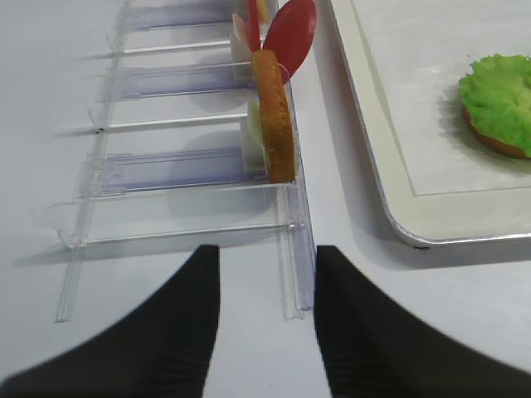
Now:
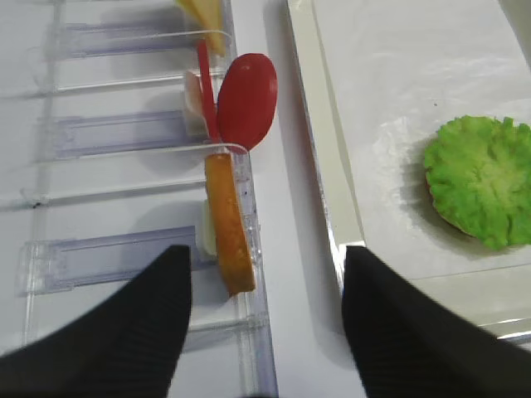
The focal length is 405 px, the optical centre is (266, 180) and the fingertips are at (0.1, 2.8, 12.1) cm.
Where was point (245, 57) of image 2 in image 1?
[288, 4]
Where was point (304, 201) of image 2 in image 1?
[343, 131]
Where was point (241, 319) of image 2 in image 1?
[280, 223]
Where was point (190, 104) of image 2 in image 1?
[238, 35]
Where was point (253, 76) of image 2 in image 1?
[295, 13]
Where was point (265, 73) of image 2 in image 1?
[307, 8]
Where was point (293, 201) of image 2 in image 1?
[332, 131]
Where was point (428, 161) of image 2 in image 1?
[463, 90]
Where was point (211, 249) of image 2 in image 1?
[258, 138]
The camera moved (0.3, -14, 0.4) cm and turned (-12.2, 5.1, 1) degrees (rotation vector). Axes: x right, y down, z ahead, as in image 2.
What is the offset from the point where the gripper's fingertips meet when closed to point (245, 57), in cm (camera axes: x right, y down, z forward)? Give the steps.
Same point in image 1: (288, 4)
Lens distortion: small
With the camera's turn undone = (288, 4) rotated by (12.2, -5.1, -1) degrees = (248, -111)
Disparity in y = -111 - 57 = -168 px
Pixels from centre = -111 - 180 = -291 px
Depth = (focal length * move down - pixels from centre * move ahead) / disparity = (405 * (-14) - (-291) * 0.4) / (-168) = (-5670 - (-116.4)) / (-168) = -5553.6 / (-168) = 33.1 cm
Right of the camera = (x - centre x) * depth / focal length = (245 - 266) * 33.1 / 405 = -1.7 cm
Down from the camera = (y - centre y) * depth / focal length = (57 - 180) * 33.1 / 405 = -10.1 cm
Offset = (right, down, depth) - fingertips = (-1.7, -10.1, 33.1) - (0.1, 2.8, 12.1) = (-1.8, -12.9, 21.0) cm
Would closing now pinch that exact spot? no
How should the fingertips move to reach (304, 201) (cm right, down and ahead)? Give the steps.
Same point in image 1: (343, 131)
Lens distortion: small
With the camera's turn undone = (343, 131) rotated by (12.2, -5.1, -1) degrees = (307, 40)
Disparity in y = 40 - 201 = -161 px
Pixels from centre = 40 - 180 = -140 px
Depth = (focal length * move down - pixels from centre * move ahead) / disparity = (405 * (-14) - (-140) * 0.4) / (-161) = (-5670 - (-56)) / (-161) = -5614 / (-161) = 34.9 cm
Right of the camera = (x - centre x) * depth / focal length = (304 - 266) * 34.9 / 405 = 3.3 cm
Down from the camera = (y - centre y) * depth / focal length = (201 - 180) * 34.9 / 405 = 1.8 cm
Offset = (right, down, depth) - fingertips = (3.3, 1.8, 34.9) - (0.1, 2.8, 12.1) = (3.2, -1.0, 22.8) cm
Would closing now pinch that exact spot? no
